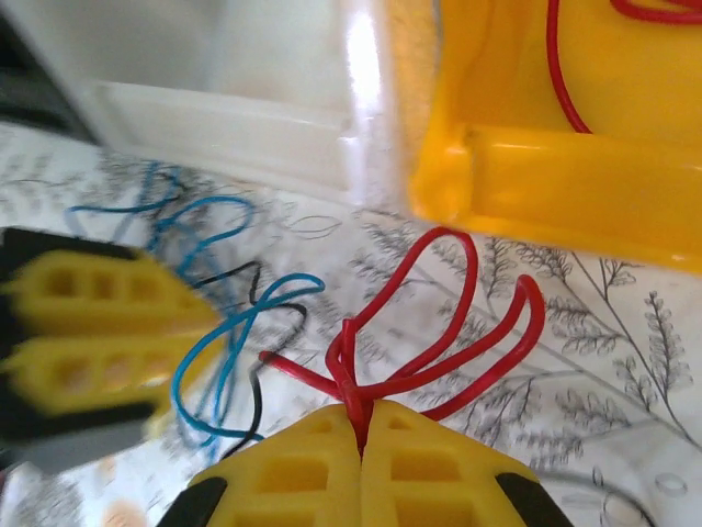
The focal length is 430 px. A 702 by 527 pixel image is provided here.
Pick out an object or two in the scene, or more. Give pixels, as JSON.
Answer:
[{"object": "red cable", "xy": [470, 280]}, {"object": "red wire", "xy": [559, 77]}]

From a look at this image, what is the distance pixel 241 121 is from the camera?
0.379ft

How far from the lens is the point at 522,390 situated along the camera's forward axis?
124 millimetres

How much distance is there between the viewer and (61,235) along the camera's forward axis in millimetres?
133

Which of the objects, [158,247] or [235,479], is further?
[158,247]

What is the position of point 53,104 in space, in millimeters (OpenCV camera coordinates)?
(-110, -58, 154)

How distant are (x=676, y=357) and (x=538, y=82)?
8.2cm

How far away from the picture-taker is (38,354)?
111mm

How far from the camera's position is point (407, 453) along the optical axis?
0.071m

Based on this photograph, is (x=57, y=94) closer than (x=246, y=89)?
Yes

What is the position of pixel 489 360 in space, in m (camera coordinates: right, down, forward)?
(0.041, 0.029, 0.128)

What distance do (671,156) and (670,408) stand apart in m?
0.072

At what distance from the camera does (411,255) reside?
0.139m

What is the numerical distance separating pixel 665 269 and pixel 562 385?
0.134 feet

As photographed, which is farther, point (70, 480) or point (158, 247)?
point (70, 480)

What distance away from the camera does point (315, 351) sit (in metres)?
0.154

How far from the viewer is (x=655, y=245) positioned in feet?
0.270

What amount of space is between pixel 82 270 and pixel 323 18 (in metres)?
0.118
